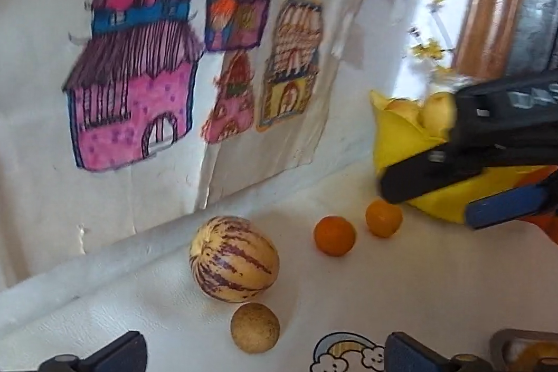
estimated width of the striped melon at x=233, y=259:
4.7cm
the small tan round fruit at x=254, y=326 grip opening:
2.6cm
